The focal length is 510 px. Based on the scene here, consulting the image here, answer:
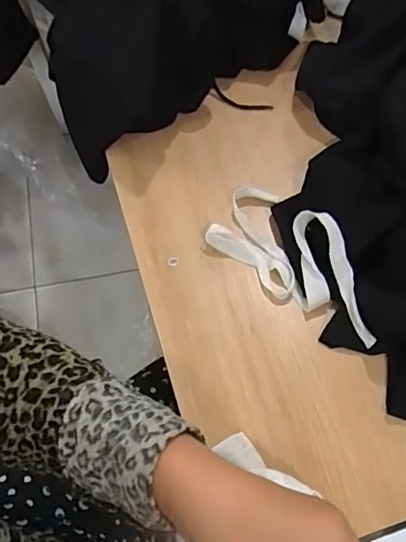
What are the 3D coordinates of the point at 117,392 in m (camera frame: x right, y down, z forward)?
(-0.050, 0.073, 0.302)

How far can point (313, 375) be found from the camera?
0.519m

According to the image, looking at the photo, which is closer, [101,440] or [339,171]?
[101,440]

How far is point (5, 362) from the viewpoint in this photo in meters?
0.319

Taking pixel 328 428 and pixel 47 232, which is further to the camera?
pixel 47 232

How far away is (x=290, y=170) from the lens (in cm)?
64.7

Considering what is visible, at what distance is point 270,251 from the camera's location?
589 mm

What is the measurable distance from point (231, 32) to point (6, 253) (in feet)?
3.477

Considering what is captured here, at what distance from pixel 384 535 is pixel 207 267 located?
0.338 meters

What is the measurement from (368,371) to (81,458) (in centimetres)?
33.7

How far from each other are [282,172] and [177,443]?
1.477 feet

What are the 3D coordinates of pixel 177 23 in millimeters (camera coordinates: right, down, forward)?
(-25, -284, 649)

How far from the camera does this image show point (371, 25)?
672mm

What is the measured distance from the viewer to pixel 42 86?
158.8 cm

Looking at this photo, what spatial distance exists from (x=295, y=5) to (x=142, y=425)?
2.099ft

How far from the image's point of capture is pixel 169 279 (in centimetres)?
58.8

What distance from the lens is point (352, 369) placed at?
51.7 cm

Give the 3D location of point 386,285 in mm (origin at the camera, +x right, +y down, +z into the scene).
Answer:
(189, 14, 507)

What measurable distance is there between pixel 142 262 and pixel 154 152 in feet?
0.515

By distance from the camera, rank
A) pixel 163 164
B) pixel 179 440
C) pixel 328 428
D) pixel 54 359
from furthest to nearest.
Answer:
pixel 163 164 > pixel 328 428 > pixel 54 359 > pixel 179 440

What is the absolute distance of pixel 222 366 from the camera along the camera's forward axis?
0.532 metres

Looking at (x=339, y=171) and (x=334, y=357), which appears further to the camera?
(x=339, y=171)

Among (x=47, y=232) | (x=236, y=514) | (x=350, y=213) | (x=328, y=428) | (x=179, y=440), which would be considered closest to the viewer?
(x=236, y=514)
